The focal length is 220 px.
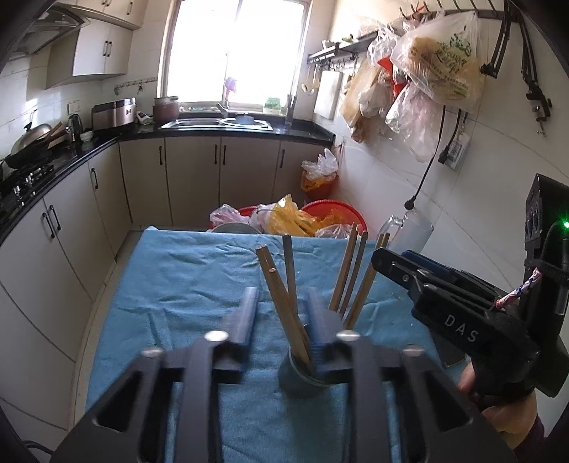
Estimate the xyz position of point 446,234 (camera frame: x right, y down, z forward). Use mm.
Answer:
(489, -9, 520)

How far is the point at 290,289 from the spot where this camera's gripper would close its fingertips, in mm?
59

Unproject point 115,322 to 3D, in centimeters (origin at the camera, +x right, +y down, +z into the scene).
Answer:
(-28.4, 14.3, 26.9)

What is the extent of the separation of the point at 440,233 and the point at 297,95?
1510 mm

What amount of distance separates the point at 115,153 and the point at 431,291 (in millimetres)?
1590

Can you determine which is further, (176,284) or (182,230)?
(182,230)

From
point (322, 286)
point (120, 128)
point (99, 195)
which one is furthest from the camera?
point (120, 128)

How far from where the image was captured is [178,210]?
1448 millimetres

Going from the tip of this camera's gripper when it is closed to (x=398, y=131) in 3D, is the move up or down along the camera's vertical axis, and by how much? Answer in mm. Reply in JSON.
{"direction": "up", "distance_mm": 361}

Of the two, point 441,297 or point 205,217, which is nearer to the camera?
point 441,297

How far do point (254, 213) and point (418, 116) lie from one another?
0.711 meters

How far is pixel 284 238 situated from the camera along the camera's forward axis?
0.561ft

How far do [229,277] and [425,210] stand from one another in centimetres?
62.8

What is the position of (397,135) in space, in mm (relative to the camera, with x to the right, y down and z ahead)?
(456, -404, 719)

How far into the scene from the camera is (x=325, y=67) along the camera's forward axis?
126.9 centimetres

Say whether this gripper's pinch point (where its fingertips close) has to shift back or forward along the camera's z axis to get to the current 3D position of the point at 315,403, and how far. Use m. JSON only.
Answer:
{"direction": "forward", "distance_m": 0.114}

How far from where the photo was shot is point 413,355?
0.070 m

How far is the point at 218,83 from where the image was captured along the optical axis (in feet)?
4.780

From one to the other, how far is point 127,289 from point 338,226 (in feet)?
2.651

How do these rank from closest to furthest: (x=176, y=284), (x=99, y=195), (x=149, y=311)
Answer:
(x=149, y=311), (x=176, y=284), (x=99, y=195)

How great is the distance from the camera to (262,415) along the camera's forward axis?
0.726ft

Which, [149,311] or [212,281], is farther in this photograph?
[212,281]

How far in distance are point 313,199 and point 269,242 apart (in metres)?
0.896

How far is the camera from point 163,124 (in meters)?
1.258

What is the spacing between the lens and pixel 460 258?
18.28 inches

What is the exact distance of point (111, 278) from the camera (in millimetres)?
1075

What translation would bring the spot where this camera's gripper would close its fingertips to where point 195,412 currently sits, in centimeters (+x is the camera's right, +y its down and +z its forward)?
(-2.6, 1.8, -8.4)
